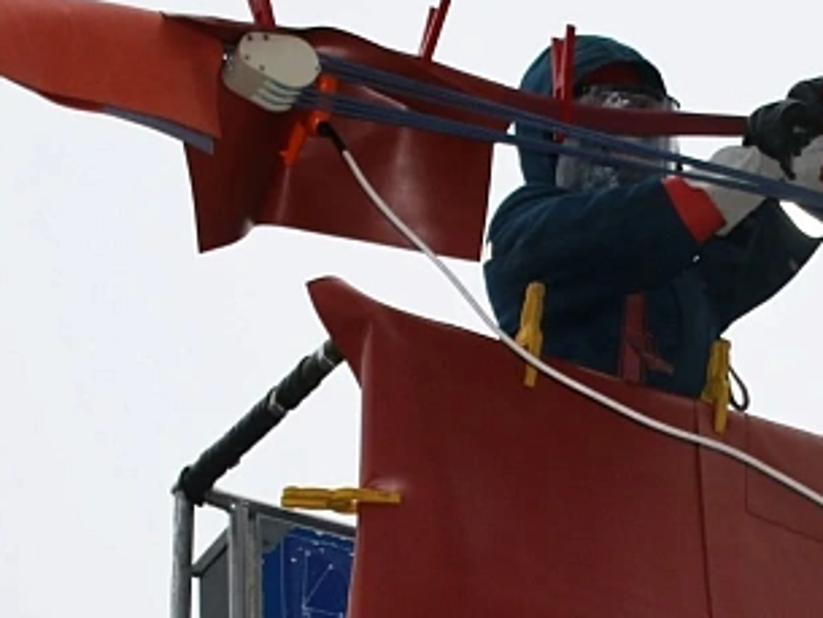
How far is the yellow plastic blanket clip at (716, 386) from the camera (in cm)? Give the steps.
Opposite edges: (717, 339), (717, 434)
Real size ~ 24.6 cm
Size in pixels = 434 - 339 = 95 px
Focal length ~ 3100 px
Depth = focal length * real size / size in pixels = 3100 * 24.6 / 95 = 802.7 cm
